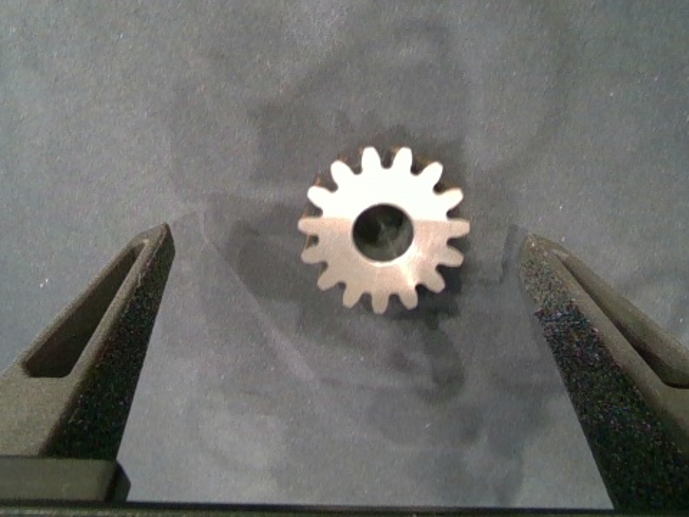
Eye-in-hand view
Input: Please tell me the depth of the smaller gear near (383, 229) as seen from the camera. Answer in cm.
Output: 13.4
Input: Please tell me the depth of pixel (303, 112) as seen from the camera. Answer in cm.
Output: 13.0
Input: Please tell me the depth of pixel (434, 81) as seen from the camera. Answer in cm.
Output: 12.8
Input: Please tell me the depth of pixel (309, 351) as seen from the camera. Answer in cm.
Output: 15.1
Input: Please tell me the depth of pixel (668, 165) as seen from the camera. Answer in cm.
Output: 13.7
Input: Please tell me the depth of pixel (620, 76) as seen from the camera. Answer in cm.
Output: 13.0
